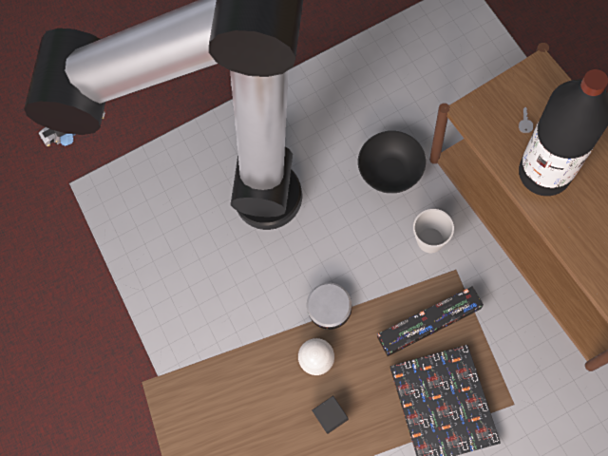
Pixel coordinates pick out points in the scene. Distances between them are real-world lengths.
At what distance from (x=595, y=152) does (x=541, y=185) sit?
13.1 cm

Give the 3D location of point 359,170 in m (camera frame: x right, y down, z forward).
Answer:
(0.109, -0.113, 1.526)

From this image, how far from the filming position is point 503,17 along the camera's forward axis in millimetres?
2578

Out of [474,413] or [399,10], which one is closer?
[474,413]

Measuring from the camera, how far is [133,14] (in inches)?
106.49

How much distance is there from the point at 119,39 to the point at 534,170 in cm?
66.1

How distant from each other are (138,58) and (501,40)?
918 mm

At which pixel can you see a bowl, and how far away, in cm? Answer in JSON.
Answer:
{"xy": [391, 161], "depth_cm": 157.2}

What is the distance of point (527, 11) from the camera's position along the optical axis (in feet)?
8.455

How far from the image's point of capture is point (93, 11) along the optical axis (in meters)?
2.723

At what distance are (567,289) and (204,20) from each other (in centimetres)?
87.6

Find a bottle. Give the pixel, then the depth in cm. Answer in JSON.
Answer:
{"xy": [566, 134], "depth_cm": 107.8}

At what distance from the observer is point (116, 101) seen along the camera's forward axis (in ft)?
8.537

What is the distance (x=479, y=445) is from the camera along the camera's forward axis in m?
1.369

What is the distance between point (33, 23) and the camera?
2.729 meters

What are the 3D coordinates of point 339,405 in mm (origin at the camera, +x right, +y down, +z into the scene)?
(64, 316, 1388)

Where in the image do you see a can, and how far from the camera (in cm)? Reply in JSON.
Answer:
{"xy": [329, 306], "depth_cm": 145.7}

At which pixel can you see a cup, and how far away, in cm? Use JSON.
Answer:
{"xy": [432, 230], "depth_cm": 151.9}

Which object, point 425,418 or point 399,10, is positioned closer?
point 425,418

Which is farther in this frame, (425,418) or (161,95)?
(161,95)

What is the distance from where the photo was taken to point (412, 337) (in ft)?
4.660
